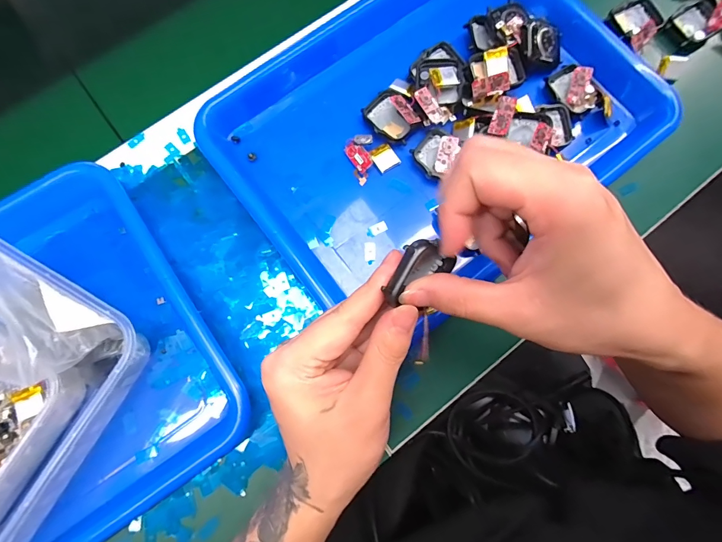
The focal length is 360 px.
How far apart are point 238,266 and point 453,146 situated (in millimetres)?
200

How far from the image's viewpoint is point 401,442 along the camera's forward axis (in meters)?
0.27

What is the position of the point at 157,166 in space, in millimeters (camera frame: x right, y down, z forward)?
(-174, -89, 310)

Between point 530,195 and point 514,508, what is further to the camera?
point 514,508

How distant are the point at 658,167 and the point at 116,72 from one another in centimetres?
51.5

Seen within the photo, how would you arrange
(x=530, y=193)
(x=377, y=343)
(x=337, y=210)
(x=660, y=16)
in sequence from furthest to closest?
(x=660, y=16), (x=337, y=210), (x=377, y=343), (x=530, y=193)

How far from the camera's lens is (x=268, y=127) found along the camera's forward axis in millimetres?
315

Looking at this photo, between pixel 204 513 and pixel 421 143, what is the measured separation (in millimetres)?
329

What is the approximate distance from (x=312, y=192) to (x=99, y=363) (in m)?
0.20

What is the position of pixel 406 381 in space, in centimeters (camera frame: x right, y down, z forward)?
(3.5, 8.5, 27.9)

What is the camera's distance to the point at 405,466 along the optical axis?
404mm

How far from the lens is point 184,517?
0.857 ft

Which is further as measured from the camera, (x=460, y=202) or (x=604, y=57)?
(x=604, y=57)

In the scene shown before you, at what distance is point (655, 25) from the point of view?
0.33m

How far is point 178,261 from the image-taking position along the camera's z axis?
29.1cm

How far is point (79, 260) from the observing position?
295 mm

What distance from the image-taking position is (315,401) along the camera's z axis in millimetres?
176

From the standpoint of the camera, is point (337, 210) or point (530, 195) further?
point (337, 210)

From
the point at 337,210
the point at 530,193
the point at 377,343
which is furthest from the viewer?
the point at 337,210

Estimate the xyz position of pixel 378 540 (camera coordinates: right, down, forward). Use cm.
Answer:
(1.9, 29.3, 39.2)

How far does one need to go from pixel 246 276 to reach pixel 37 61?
98.9 cm

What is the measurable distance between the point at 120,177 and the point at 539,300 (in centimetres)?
33.4

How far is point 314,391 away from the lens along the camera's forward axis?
0.579 feet
